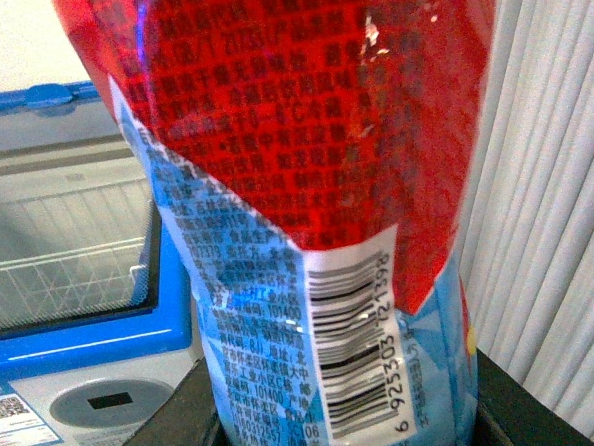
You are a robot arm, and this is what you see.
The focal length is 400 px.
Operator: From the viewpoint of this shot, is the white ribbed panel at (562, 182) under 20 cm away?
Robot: Nope
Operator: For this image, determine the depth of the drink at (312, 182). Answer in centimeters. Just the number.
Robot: 5.6
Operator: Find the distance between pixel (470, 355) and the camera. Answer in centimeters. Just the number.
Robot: 6.9
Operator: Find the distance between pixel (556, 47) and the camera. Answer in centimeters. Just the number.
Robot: 42.8
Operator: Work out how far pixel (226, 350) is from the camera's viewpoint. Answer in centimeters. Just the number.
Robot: 6.4
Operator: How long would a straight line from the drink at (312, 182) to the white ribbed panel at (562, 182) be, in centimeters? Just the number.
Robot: 49.5
